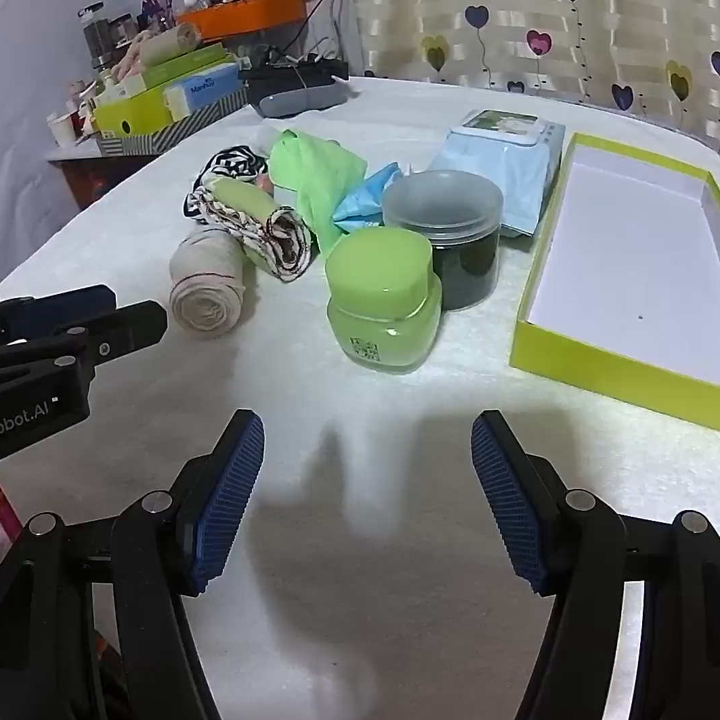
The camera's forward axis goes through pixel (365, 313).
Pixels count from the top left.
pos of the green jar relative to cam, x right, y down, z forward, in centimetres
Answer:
(0.9, -1.3, 18.0)
